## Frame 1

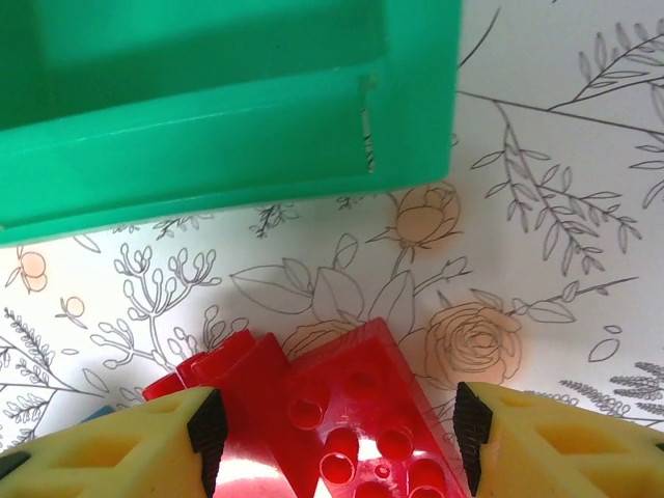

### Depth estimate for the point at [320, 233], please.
11.7 cm.

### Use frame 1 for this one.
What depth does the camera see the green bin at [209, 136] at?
7.7 cm.

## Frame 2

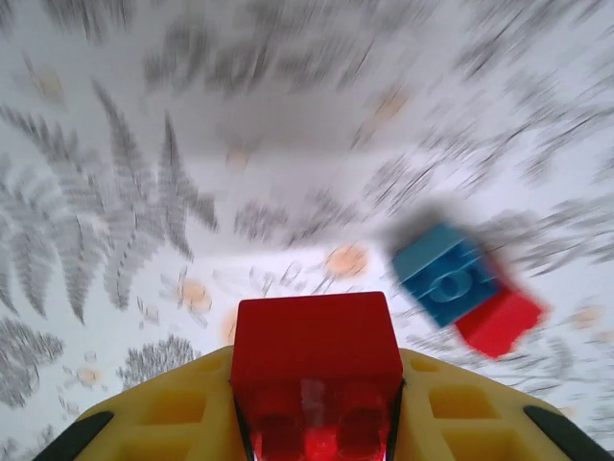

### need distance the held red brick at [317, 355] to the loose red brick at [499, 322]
10.7 cm.

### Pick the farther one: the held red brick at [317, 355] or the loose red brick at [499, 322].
The loose red brick.

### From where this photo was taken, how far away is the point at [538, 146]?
15.2 cm.

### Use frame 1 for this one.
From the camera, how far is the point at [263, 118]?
7.5 cm.

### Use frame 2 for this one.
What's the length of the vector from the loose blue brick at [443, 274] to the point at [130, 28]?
14.8 cm.

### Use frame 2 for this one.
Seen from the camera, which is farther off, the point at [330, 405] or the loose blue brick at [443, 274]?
The loose blue brick at [443, 274].

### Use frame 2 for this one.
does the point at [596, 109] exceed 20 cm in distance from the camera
No.

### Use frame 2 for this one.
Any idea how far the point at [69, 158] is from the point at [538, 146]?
19.1 cm.

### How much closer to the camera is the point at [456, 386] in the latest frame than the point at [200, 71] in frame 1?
4.5 cm.

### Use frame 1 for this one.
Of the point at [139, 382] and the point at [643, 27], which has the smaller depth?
The point at [643, 27].

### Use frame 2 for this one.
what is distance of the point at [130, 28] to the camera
13.2 cm.

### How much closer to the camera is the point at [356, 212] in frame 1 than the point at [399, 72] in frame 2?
2.5 cm.

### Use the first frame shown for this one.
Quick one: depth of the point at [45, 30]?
11.8 cm.

